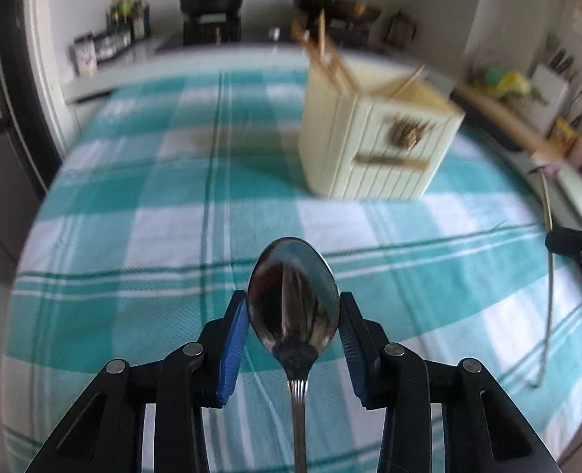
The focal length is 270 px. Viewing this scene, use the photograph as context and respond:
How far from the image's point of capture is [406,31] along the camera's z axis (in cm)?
85.5

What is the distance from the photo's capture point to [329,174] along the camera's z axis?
0.897 feet

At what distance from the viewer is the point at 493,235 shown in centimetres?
30.0

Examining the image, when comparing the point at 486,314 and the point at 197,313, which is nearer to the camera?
the point at 197,313

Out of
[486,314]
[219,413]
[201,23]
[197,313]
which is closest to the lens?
[219,413]

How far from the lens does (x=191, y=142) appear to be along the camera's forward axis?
0.35 meters

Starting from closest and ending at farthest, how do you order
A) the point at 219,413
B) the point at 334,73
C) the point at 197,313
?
1. the point at 219,413
2. the point at 197,313
3. the point at 334,73

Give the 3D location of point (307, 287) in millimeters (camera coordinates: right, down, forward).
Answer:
(7, 20, 105)

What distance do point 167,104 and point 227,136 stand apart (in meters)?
0.19

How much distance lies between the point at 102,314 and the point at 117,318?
18 mm

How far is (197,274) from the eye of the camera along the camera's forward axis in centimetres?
22.4

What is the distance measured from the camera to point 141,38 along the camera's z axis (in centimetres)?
69.0

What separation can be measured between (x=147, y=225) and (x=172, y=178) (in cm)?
7.6

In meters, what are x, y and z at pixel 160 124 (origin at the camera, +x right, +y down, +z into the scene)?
(-0.218, -0.185, 0.378)

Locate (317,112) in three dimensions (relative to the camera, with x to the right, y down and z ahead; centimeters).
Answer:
(2.8, -13.0, 25.7)

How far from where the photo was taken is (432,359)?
0.19m

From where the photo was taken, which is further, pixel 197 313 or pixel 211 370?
pixel 197 313

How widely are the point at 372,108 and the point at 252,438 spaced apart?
281mm

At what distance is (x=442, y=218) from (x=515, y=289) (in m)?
0.14

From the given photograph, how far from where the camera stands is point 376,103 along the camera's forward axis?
207mm

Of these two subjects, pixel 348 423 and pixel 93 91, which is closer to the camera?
pixel 348 423

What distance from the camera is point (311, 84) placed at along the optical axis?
0.874 ft

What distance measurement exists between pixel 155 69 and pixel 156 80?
0.03 meters
